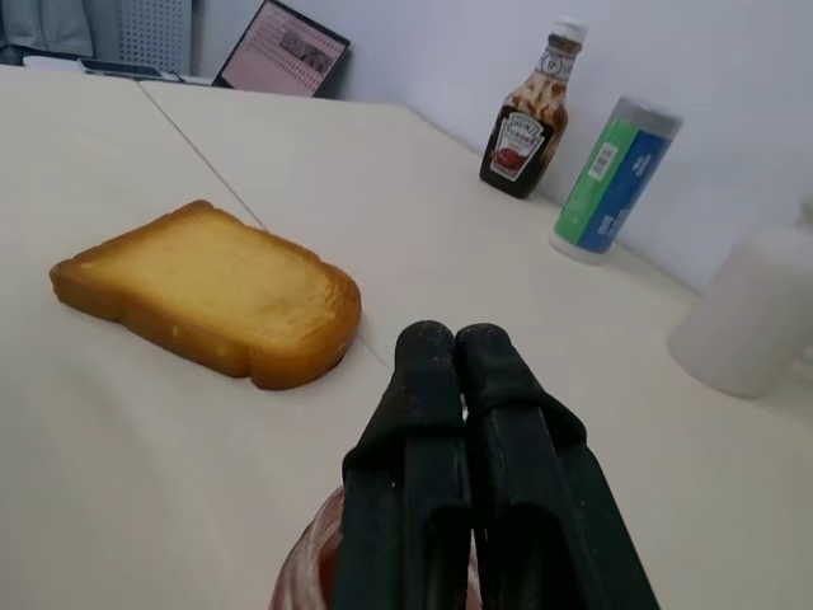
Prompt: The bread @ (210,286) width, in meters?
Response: 0.136 meters

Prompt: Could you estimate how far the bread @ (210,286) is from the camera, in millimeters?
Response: 256 millimeters

